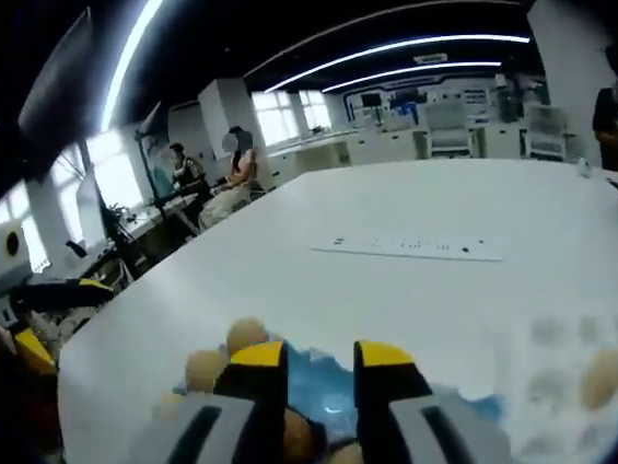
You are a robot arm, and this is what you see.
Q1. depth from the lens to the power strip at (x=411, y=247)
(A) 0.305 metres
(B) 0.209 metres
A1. (A)

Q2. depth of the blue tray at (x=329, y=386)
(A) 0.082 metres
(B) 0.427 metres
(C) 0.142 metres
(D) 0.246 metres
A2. (C)

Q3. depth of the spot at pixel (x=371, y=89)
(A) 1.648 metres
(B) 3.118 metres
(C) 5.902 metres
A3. (C)

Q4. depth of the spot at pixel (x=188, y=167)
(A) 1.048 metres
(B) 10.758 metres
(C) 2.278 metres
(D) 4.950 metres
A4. (C)

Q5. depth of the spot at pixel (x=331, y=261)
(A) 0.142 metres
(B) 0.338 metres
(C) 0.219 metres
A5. (B)

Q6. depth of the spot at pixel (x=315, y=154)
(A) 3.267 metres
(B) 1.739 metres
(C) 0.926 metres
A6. (A)

